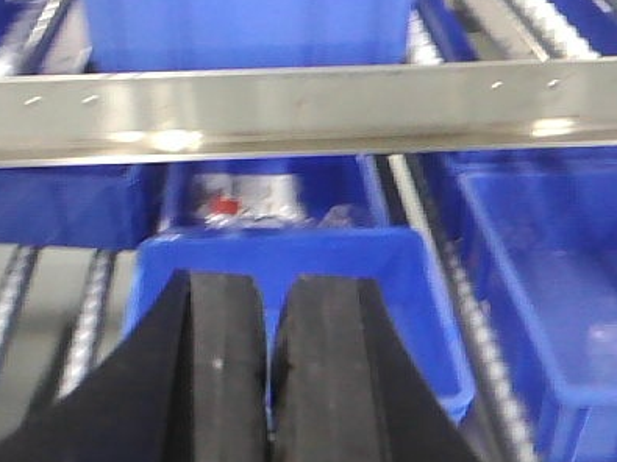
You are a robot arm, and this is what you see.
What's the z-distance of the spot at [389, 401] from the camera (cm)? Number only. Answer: 9.3
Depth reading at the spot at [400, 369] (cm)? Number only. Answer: 10.0
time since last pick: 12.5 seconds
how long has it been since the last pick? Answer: 12.5 seconds
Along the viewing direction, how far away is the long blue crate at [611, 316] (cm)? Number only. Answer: 133.8
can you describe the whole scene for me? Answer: two dark gripper fingers point into a rack or conveyor area filled with blue plastic bins. a wide metal beam runs across the upper part of the view, with roller-like rails between the bins. one bin further back has some whitish items and a small red thing in it.
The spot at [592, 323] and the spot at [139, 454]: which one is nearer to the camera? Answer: spot at [139, 454]
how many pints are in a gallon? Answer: 8 pints
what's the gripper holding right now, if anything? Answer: it doesn't look like it's holding anything.
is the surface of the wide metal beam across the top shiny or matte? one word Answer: shiny
